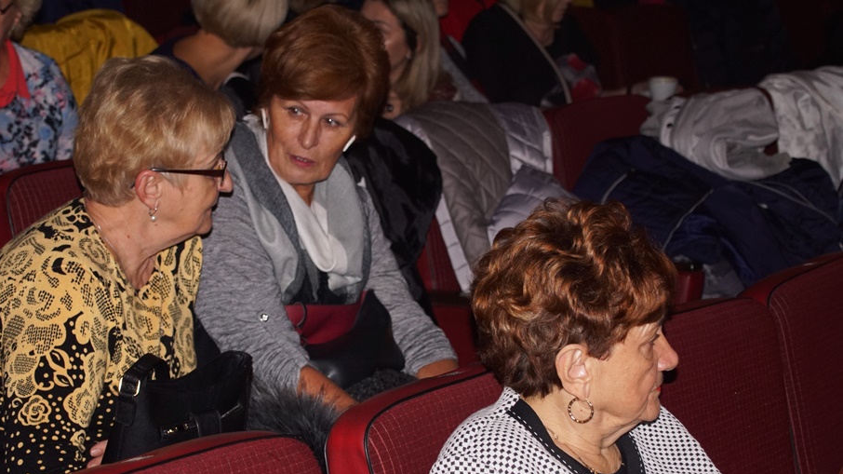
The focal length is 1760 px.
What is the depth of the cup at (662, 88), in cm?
460.0
